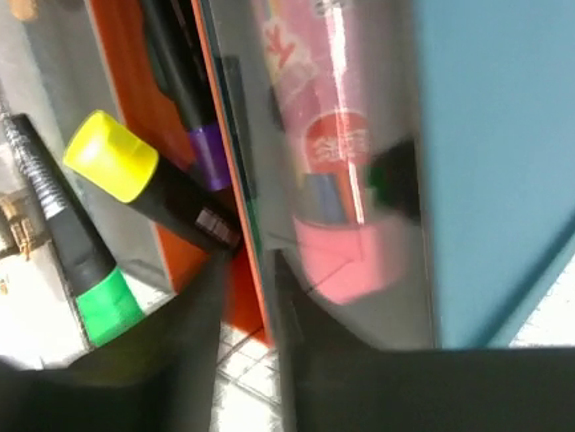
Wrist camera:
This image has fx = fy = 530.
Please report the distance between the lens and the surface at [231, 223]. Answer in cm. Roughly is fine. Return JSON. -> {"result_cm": 26}
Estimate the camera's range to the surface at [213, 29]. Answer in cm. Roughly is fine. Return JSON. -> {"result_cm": 17}
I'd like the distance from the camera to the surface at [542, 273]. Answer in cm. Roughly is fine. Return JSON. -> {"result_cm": 23}
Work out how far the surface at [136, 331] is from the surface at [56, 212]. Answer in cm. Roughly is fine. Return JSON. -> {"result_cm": 11}
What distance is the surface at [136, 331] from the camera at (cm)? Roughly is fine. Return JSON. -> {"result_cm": 9}
